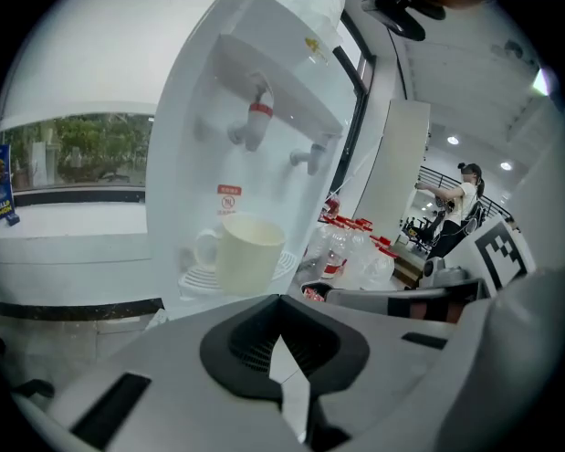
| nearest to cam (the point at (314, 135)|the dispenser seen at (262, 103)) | The dispenser seen at (262, 103). |
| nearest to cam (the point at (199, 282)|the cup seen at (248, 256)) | The cup seen at (248, 256). |
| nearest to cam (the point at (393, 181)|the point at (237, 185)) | The point at (237, 185). |
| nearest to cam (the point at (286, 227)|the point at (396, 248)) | The point at (286, 227). |
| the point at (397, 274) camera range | 150.8 cm. |
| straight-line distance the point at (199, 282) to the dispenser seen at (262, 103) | 23.3 cm. |
